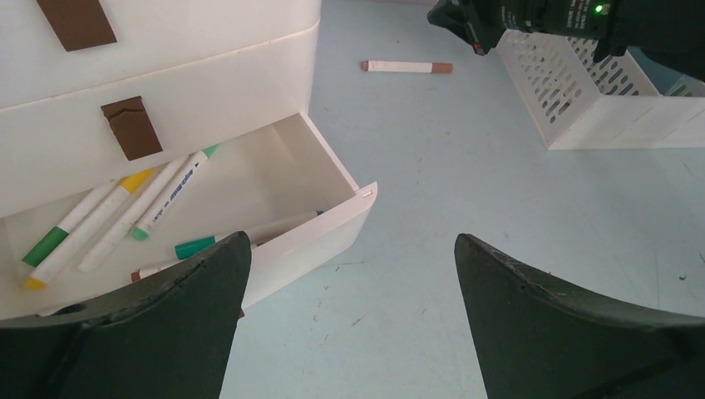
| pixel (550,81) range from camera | 42.7 cm |
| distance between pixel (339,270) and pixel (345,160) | 12.0 cm |
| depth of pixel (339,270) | 31.5 cm |
